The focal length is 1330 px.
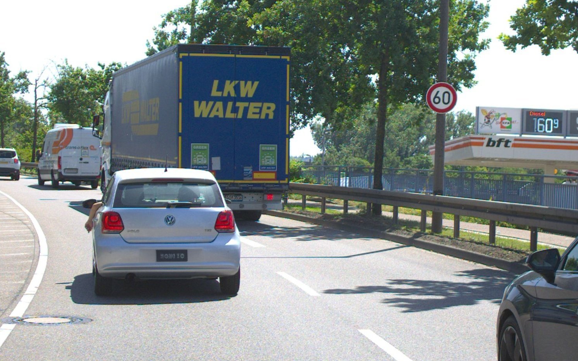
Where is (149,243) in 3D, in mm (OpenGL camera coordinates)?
(-1507, -680, -14364)

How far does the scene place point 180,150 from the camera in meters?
30.8

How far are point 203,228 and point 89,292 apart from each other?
1.84 metres

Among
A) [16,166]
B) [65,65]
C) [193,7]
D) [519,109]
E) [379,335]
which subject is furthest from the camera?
[65,65]

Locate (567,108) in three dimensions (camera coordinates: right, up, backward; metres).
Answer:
(10.48, 2.68, -50.47)

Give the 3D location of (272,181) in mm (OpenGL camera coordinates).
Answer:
(-359, -12, -29623)

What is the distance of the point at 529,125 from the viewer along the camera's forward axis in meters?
50.3

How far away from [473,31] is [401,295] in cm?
1599

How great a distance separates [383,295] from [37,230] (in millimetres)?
13201

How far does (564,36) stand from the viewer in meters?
20.2

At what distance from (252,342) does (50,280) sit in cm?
592

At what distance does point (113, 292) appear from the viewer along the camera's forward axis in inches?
579

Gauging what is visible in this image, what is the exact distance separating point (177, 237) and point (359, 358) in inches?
170

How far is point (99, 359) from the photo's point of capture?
1058 centimetres

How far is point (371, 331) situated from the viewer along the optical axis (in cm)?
1226

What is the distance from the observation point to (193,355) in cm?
1059

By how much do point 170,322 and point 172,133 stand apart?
1931 cm

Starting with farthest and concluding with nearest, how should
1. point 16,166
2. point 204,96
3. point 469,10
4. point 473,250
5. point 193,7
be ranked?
point 16,166
point 193,7
point 469,10
point 204,96
point 473,250

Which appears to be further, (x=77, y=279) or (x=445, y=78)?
(x=445, y=78)

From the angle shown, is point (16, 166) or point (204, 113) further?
point (16, 166)

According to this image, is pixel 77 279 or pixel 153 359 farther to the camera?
pixel 77 279

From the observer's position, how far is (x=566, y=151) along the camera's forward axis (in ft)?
164

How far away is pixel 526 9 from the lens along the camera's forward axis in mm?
19686
